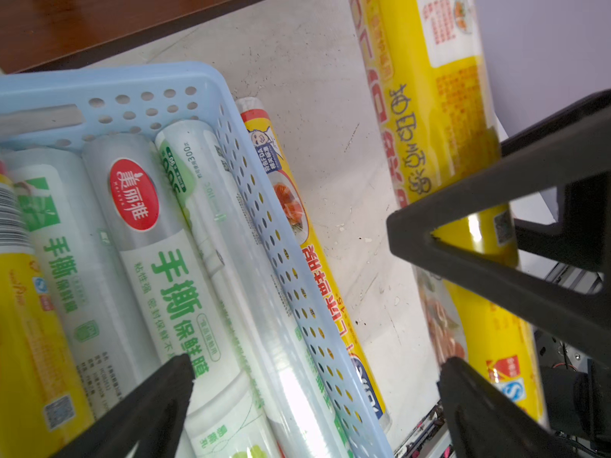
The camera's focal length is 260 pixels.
<question>Should the hand be moved left or right to match up with the yellow plastic wrap roll at column 418, row 37?</question>
<answer>right</answer>
<question>Tell me the sideways offset of the light blue basket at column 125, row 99 relative to the end effector. Answer in centimetres. Count right as positive.</question>
<answer>-13.3</answer>
<question>The yellow plastic wrap roll at column 418, row 37 — how far ahead of the fingertips along the approach axis, in centimetres?</question>
<answer>4.2</answer>
